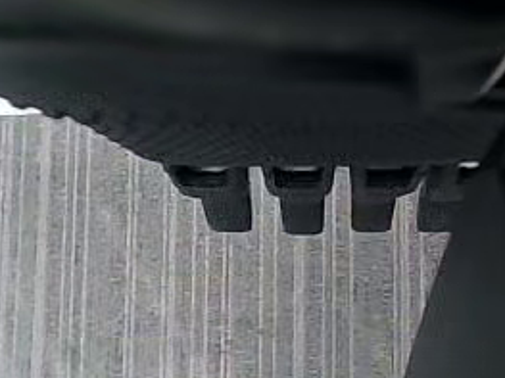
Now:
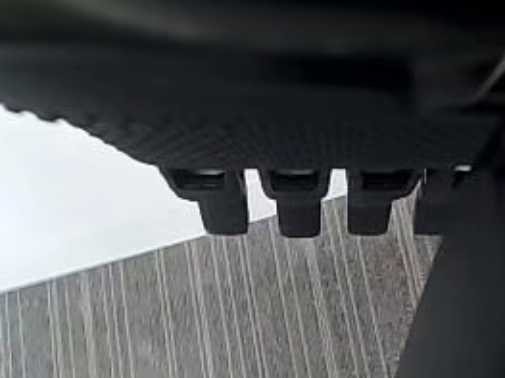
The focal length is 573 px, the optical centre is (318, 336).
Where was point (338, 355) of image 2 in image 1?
[309, 265]
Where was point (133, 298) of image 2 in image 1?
[100, 159]
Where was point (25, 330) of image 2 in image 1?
out of view
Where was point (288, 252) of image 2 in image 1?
hidden
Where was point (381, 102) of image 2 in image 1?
on the gripper
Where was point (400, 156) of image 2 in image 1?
on the gripper
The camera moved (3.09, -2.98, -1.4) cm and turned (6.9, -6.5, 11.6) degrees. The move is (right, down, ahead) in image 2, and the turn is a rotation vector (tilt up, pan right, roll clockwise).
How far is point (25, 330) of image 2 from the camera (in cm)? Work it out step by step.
In image 1: out of view, so can't triangulate
Depth ≈ 77.8 cm
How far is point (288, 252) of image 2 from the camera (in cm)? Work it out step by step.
In image 1: hidden, so can't triangulate
Depth ≈ 71.8 cm
